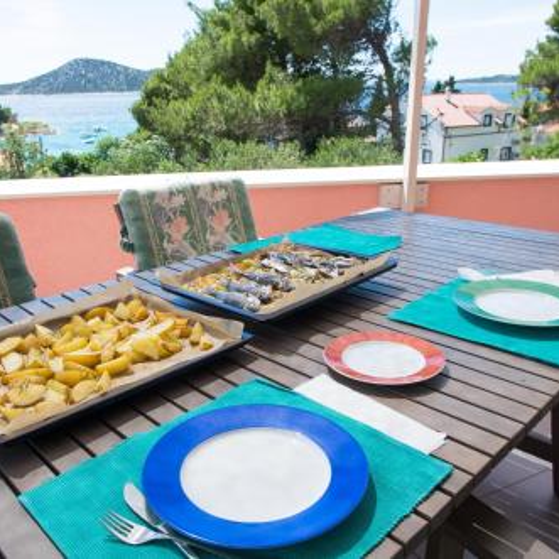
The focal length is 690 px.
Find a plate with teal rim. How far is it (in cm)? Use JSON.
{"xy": [524, 303], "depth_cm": 134.8}
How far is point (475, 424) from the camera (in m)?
0.98
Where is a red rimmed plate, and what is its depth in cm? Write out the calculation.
Position in the image: (384, 358)
Edge pixels: (323, 353), (445, 362)
Size in the image = √((445 − 323)² + (362 − 353)²) = 122 px
Real size ≈ 20.0 cm
Depth = focal length × real size / size in the image = 690 × 20.0 / 122 = 113.1 cm
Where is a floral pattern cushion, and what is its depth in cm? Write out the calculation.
Position in the image: (184, 222)
Edge pixels: (122, 232), (250, 210)
Size in the image = √((250 − 122)² + (232 − 210)²) = 130 px
Real size ≈ 37.5 cm
Depth = focal length × real size / size in the image = 690 × 37.5 / 130 = 199.0 cm
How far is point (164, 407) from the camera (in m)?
1.03
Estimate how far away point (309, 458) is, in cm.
89.0
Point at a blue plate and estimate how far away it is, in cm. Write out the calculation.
Position in the image: (255, 531)
Edge pixels: (142, 482), (369, 475)
Size in the image = √((369 − 142)² + (482 − 475)²) = 227 px
Real size ≈ 27.6 cm
Depth = focal length × real size / size in the image = 690 × 27.6 / 227 = 83.9 cm
